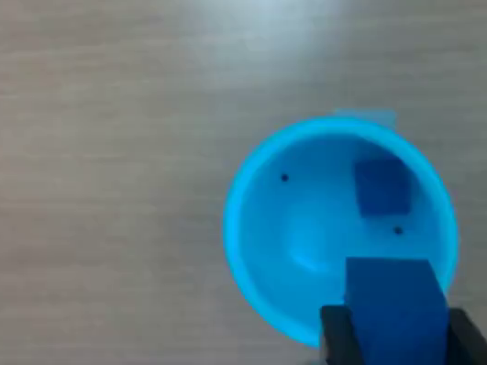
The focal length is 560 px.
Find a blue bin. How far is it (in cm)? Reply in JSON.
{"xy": [303, 209], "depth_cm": 31.3}
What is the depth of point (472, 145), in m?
0.300
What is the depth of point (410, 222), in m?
0.295
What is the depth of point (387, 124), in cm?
30.5
